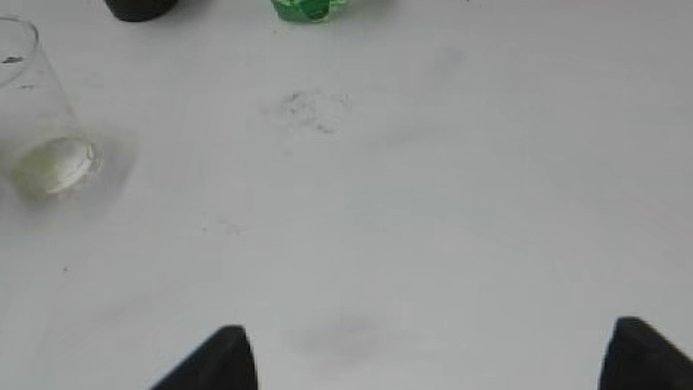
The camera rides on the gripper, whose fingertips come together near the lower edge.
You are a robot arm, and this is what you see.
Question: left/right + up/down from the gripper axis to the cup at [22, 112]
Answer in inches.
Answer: Left by 8.8 inches; down by 1.4 inches.

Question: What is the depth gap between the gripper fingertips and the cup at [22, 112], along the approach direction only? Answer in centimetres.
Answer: 31.0 centimetres.

